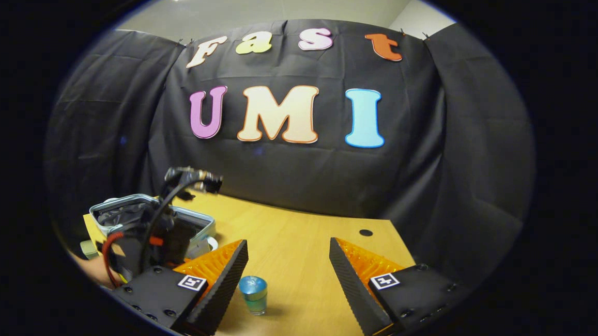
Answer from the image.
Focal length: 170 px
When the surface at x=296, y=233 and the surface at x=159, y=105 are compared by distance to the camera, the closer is the surface at x=296, y=233.
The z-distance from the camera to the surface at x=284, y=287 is 296 mm.
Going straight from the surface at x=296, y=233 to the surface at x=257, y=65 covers 918 mm.
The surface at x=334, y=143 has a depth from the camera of 685 mm.
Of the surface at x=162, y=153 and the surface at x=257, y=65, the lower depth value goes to the surface at x=257, y=65.
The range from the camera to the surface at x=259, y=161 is 741 mm.
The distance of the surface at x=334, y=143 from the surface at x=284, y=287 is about 613 mm.
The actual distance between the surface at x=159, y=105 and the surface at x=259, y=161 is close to 936 mm.
